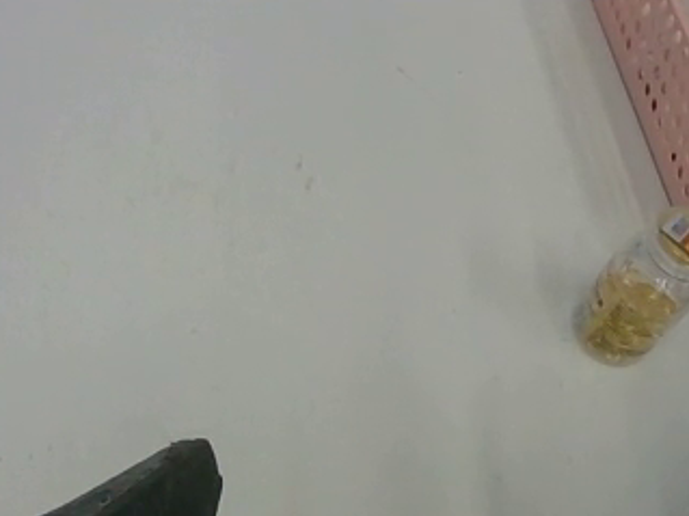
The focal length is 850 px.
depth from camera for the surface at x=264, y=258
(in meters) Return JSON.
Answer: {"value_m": 0.467}
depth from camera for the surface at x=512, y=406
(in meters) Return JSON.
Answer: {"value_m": 0.441}
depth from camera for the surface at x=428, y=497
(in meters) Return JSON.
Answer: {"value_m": 0.404}
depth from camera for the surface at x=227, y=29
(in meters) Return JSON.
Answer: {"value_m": 0.561}
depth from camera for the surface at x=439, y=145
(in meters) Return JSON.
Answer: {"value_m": 0.539}
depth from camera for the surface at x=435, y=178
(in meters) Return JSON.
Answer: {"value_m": 0.522}
